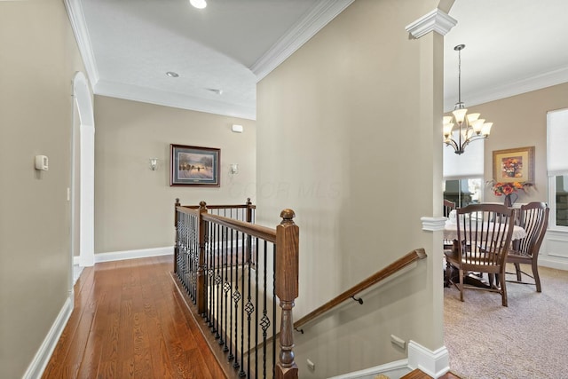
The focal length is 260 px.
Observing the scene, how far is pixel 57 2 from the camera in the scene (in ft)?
7.22

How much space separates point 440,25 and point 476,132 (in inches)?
104

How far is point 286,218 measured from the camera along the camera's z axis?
127 centimetres

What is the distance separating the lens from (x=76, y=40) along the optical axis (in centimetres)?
297

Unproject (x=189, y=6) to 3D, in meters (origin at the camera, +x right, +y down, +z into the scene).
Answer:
(-0.96, -1.85, 2.67)

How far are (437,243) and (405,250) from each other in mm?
237

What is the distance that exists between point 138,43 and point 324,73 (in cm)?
242

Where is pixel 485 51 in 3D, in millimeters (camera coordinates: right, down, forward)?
(2771, -1888, 3621)

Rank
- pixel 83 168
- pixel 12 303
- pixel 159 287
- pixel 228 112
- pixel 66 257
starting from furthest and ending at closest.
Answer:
pixel 228 112 → pixel 83 168 → pixel 159 287 → pixel 66 257 → pixel 12 303

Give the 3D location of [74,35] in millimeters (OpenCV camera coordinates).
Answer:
(-2271, -1678, 2867)

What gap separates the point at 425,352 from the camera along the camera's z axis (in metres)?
1.70

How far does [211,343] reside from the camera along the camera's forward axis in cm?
205

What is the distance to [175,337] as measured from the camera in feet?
7.11

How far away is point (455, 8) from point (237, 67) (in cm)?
279

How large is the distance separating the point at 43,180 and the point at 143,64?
8.85ft

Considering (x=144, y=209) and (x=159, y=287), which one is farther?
(x=144, y=209)

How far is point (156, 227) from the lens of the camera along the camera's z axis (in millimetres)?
5012

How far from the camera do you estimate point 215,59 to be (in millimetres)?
3730

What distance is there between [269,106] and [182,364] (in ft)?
10.3

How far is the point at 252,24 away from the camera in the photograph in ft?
9.70

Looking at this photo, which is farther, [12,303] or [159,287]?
[159,287]

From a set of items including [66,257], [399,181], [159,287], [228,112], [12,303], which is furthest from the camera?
[228,112]
